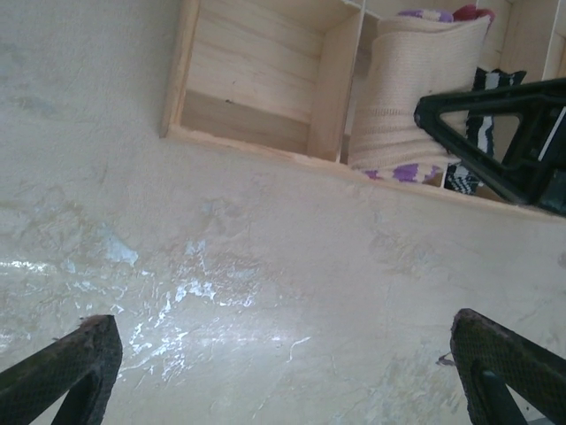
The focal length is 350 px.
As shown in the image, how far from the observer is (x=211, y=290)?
10.54 inches

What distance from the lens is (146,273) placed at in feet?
0.805

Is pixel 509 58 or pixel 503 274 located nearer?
pixel 509 58

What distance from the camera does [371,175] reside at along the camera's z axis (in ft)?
0.715

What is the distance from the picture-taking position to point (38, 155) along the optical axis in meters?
0.210

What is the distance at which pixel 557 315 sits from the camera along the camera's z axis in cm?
49.1

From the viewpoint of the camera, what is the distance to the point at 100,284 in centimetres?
23.4

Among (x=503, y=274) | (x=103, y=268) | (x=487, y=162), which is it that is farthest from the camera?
(x=503, y=274)

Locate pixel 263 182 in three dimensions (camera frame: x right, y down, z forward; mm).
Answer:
(-12, -22, 275)

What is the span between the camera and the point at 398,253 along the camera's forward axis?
13.61 inches

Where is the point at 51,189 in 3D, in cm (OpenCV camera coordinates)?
(-14.4, -1.3, 21.5)

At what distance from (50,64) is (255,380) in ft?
0.906

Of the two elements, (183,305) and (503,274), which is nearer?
(183,305)

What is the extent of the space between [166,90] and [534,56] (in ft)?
1.153

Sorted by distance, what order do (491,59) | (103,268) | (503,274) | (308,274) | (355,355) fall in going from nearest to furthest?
(103,268), (308,274), (355,355), (491,59), (503,274)

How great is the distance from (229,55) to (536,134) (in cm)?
19.8

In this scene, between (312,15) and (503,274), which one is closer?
(312,15)

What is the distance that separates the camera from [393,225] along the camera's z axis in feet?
1.110

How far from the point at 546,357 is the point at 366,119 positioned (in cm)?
16.4

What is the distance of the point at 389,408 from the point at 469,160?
0.969ft

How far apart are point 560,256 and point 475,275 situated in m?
0.177

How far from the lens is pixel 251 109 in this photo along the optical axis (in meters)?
0.260

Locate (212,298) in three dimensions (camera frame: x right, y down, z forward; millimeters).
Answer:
(-52, 69, 269)
